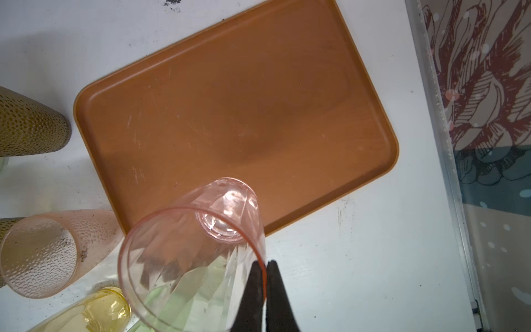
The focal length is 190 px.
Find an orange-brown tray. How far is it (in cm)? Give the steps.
Location: (229, 100)
Edges: (105, 191), (367, 73)
Span in the image = √((367 - 105)² + (191 - 73)²) = 287 px
Real span ≈ 38.4 cm
Distance from the camera = focal length · real span / span in the image = 190 · 38.4 / 287 = 25.4 cm
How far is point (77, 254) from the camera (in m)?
0.178
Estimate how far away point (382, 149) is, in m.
0.263
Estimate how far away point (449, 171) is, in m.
0.321
